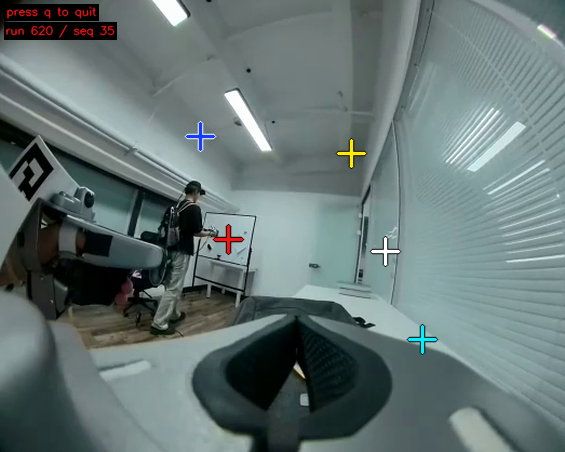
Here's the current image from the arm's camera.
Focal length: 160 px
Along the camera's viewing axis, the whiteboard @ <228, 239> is 3.0 m out.
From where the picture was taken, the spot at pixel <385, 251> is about 1.2 m away.
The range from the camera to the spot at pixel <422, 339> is 0.4 m.
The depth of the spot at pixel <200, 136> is 3.0 m.
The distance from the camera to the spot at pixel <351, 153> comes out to 3.2 m.
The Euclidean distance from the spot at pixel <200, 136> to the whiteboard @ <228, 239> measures 2.1 m.
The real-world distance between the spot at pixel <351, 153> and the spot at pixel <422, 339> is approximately 3.6 m.
